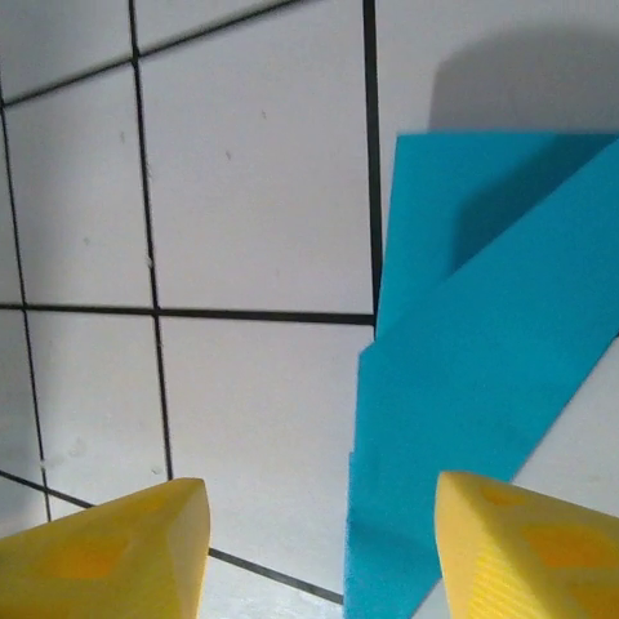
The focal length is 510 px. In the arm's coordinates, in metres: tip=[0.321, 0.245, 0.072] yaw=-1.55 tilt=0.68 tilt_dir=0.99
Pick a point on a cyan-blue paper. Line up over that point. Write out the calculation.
Cyan-blue paper: at (472, 368)
Spot straight below the gripper: (438, 415)
Error right in the picture: about 0.008 m
Error up in the picture: about 0.014 m
Picture right, in the arm's axes = (cos(yaw), sin(yaw)) = (cos(-1.55), sin(-1.55)) = (0.021, -1.000)
Picture up, in the arm's axes = (-sin(yaw), cos(yaw)) = (1.000, 0.021)
Move = error right * picture right + error up * picture up = 0.008 * (0.021, -1.000) + 0.014 * (1.000, 0.021) = (0.014, -0.008) m
New position = tip + move = (0.321, 0.245) + (0.014, -0.008) = (0.335, 0.237) m
Length of the move = sqrt(0.014^2 + (-0.008)^2) = 0.016 m
Lined up already (within 0.02 m)? 0.016 < 0.02, so yes
